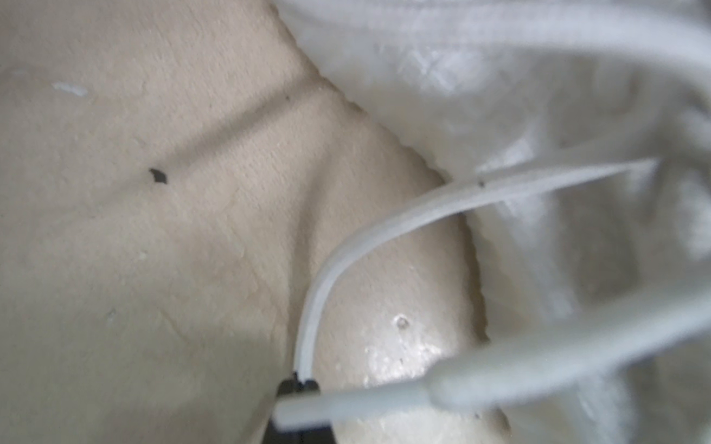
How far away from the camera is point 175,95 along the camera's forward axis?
0.094 m

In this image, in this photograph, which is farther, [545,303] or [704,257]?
[545,303]

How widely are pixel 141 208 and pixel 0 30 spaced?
0.197ft

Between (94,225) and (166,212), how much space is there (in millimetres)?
20

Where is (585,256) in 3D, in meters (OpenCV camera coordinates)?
(0.042, 0.006, 0.075)

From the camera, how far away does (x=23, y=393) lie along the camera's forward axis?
9.2 cm

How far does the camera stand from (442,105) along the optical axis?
0.075 meters

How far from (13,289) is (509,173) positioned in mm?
126

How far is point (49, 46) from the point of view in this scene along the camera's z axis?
0.086 metres

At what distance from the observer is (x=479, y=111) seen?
2.85 inches

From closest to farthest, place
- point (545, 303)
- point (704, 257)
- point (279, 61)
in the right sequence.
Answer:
point (704, 257) < point (545, 303) < point (279, 61)

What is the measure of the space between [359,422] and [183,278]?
6.6 centimetres

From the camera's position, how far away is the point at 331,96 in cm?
10.4

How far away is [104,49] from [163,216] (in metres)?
0.047

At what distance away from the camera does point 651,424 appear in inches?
3.20

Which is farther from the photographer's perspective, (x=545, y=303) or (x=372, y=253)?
(x=372, y=253)

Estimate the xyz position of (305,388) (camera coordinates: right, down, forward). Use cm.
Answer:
(-1.3, 3.9, 9.3)

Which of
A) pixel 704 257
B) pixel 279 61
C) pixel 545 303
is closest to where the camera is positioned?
pixel 704 257

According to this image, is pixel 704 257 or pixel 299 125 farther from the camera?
pixel 299 125

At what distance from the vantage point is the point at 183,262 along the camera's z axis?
9.8 cm

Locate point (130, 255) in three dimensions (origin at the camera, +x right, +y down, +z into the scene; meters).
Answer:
(-0.064, 0.009, 0.095)

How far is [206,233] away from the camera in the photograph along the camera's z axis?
99 mm

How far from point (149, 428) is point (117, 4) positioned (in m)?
0.113
